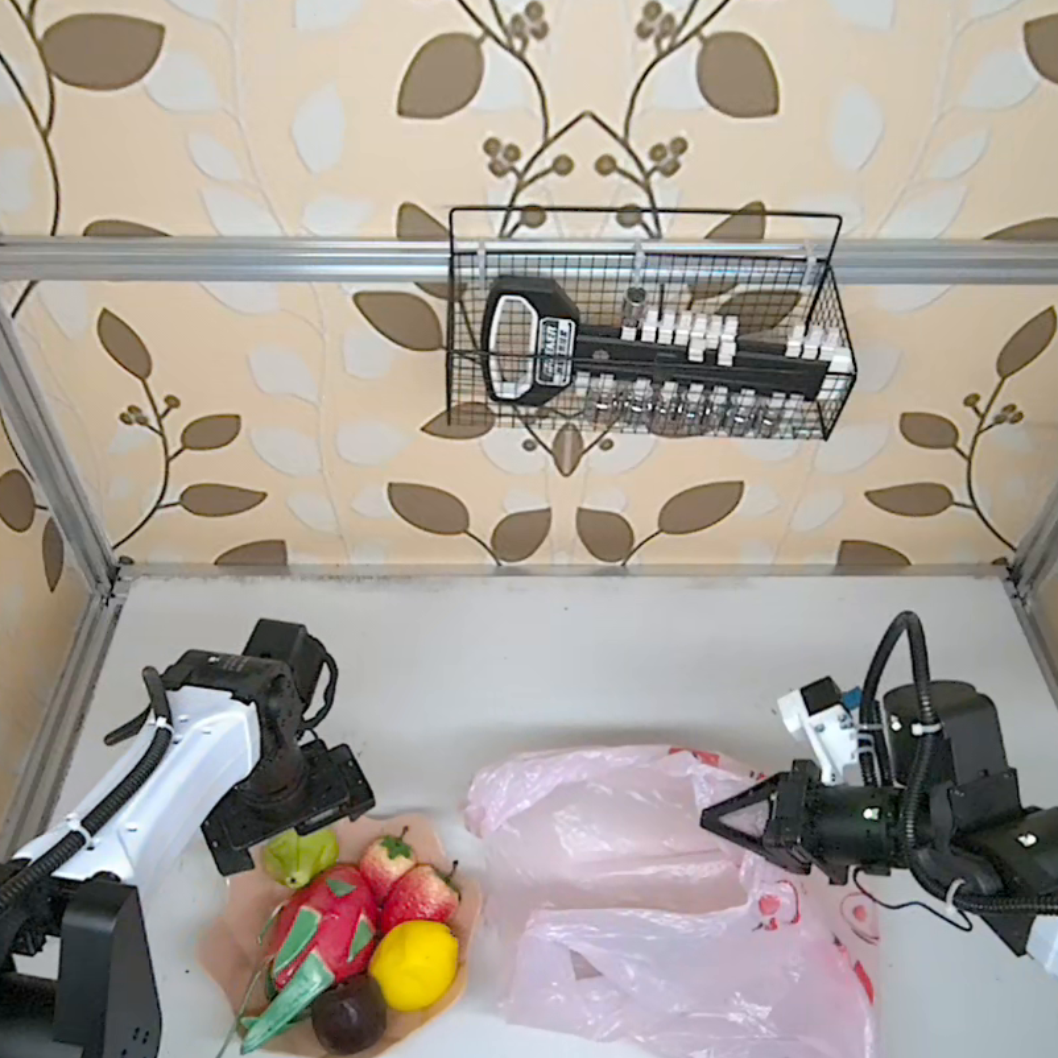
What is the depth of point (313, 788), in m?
0.80
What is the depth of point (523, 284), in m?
0.82
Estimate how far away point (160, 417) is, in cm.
109.6
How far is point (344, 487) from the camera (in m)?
1.16
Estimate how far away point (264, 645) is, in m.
0.74
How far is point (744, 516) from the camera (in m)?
1.20
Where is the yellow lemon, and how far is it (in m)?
(414, 966), 0.826 m
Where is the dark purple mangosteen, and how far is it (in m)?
(348, 1016), 0.784 m
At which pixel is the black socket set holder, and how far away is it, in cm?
(537, 348), 85.5 cm
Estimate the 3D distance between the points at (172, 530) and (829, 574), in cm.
84.5
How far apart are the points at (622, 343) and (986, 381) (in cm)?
47.3
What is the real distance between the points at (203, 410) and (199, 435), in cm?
3.3
